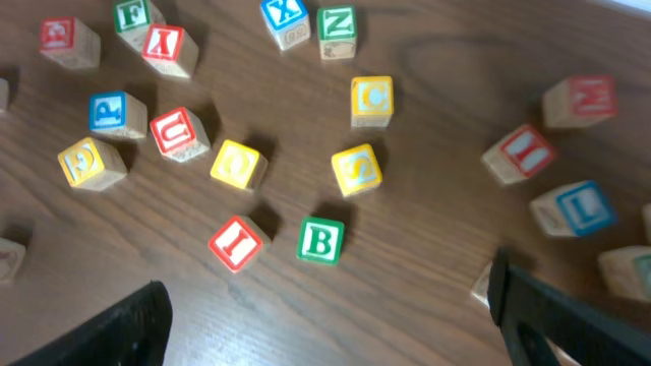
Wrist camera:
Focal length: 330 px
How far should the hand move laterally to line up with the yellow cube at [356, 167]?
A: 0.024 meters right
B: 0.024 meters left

A

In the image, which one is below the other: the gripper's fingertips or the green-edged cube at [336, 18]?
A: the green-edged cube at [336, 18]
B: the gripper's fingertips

B

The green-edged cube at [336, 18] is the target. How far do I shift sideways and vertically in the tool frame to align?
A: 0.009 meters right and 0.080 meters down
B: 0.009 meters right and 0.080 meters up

B

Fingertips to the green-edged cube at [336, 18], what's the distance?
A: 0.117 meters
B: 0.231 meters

B

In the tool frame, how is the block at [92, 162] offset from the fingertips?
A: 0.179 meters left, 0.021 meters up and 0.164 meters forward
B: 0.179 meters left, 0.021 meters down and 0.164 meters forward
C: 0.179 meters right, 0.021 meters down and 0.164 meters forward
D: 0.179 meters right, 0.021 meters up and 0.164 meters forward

B

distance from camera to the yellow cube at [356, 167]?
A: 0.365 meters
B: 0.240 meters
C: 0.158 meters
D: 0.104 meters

B

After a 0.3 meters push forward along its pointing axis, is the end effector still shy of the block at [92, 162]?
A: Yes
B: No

B

